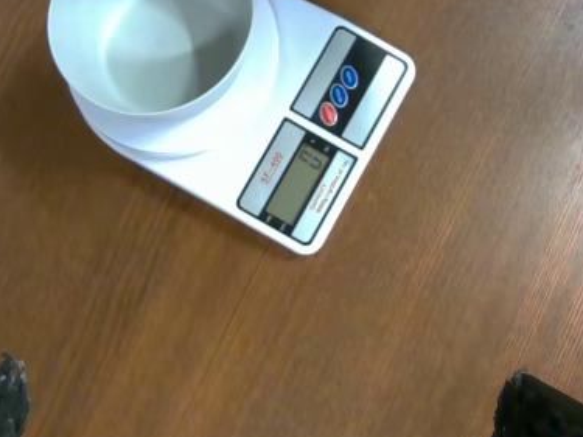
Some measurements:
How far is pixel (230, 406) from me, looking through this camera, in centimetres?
approx. 33.3 cm
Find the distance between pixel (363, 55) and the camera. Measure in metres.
approx. 0.341 m
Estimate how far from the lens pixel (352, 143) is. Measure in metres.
approx. 0.337 m
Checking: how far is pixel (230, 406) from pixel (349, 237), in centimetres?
approx. 13.8 cm
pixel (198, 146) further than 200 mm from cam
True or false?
true
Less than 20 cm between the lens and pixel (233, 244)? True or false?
false
